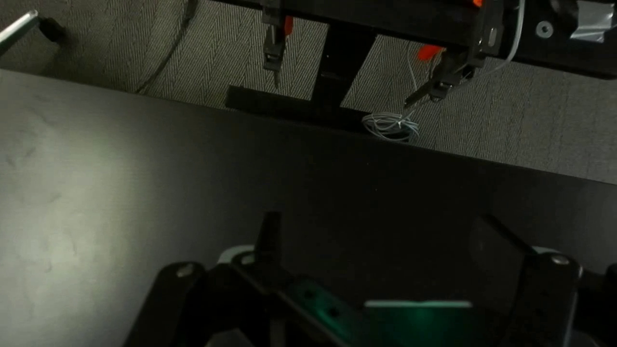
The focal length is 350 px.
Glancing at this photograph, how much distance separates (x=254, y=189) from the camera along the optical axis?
469 mm

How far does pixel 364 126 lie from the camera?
3.770 feet

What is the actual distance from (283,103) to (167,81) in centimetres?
41.6

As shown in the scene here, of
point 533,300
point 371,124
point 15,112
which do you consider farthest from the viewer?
point 371,124

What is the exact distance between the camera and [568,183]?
48.4 cm

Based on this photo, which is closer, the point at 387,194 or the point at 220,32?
the point at 387,194

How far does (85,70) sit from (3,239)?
94.9 centimetres

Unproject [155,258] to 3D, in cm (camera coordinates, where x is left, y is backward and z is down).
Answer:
(20.0, -45.8, 10.8)

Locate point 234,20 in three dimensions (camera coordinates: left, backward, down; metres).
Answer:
(0.264, -1.235, -0.542)

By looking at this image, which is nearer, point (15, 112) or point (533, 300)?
point (533, 300)

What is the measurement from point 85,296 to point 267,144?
0.993ft

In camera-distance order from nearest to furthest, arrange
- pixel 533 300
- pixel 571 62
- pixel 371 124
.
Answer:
1. pixel 533 300
2. pixel 571 62
3. pixel 371 124

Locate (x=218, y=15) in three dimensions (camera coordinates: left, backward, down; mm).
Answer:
(319, -1233, -558)

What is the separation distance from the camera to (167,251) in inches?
18.08

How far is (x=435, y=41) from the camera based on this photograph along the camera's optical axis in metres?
0.39

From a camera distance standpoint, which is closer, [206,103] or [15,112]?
[15,112]

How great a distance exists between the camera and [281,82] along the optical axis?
48.94 inches

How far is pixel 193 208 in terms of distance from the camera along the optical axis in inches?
18.23

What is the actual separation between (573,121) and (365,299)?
1227 mm

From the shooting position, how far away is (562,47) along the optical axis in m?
0.40

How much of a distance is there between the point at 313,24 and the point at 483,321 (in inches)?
51.30

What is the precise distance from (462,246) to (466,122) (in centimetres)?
88.0

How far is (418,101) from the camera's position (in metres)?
0.56
